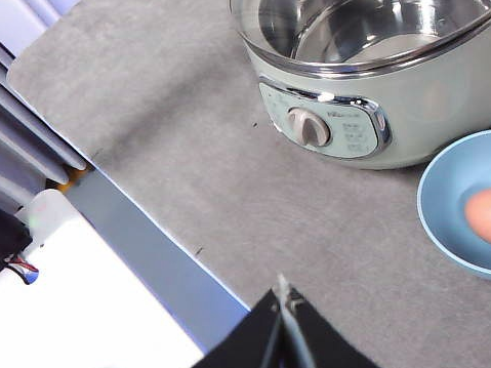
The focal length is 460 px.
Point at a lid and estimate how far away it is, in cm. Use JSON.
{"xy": [313, 18], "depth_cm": 45.7}
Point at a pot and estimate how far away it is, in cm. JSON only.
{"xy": [383, 63], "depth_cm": 31.2}
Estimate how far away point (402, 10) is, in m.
0.462
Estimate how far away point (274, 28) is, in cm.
41.7
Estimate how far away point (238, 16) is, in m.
0.402
